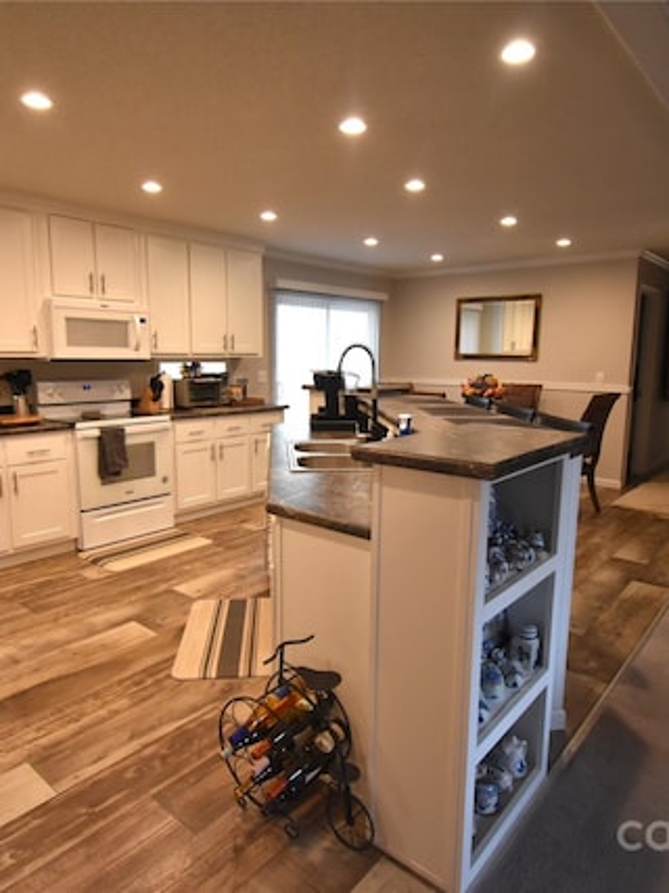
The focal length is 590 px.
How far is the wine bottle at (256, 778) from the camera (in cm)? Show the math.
Edges: (236, 782), (283, 782)
True size ≈ 14.3 cm
Size in pixels = 283 - 236 = 47 px
Depth = focal length * true size / size in pixels = 590 * 14.3 / 47 = 179.5 cm
